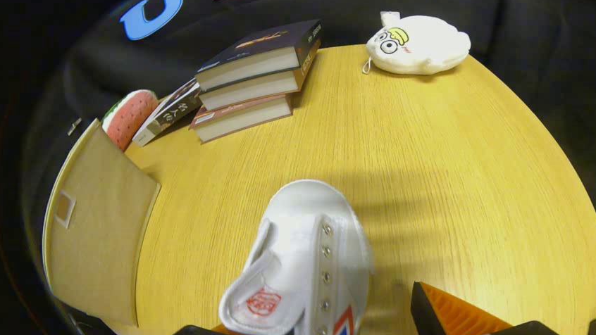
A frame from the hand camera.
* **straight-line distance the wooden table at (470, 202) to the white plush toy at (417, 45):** 29 cm
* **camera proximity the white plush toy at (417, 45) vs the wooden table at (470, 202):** the wooden table
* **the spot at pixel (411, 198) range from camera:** 20 cm
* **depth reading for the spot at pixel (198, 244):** 25 cm
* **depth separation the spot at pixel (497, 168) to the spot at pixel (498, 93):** 8 cm
